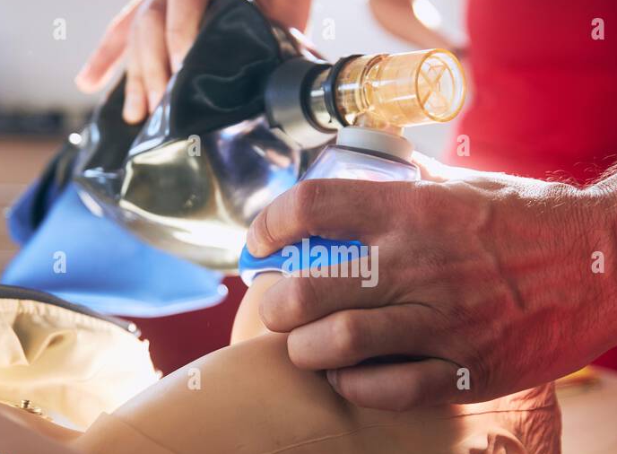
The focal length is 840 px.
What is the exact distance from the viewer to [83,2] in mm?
1570

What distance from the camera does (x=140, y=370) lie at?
0.54 meters

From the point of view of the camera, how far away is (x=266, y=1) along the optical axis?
69 centimetres

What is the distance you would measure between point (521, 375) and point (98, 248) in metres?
0.38

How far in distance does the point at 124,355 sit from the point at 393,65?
0.25 m

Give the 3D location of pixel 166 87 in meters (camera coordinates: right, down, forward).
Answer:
(-0.10, -0.10, 0.60)

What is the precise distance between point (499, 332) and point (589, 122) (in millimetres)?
990

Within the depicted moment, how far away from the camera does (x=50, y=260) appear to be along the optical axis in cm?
72

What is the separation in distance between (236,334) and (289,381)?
0.29 ft

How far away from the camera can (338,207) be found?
1.47ft

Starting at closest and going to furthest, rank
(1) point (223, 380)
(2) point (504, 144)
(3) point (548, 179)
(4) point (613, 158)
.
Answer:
(1) point (223, 380)
(3) point (548, 179)
(4) point (613, 158)
(2) point (504, 144)

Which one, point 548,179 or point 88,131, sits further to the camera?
point 88,131

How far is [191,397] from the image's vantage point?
0.44m

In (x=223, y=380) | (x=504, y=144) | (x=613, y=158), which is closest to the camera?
(x=223, y=380)

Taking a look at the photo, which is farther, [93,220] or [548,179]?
[93,220]

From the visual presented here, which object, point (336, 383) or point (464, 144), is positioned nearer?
point (336, 383)

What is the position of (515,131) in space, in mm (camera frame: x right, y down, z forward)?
(341, -156, 1395)

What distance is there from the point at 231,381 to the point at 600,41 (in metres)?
1.10

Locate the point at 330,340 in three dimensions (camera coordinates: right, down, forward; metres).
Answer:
(0.01, 0.06, 0.44)

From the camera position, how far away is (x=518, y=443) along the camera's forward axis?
0.49 meters

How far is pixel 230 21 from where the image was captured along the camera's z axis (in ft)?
1.97

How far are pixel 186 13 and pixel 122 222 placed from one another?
0.53 ft

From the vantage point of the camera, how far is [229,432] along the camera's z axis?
434 millimetres
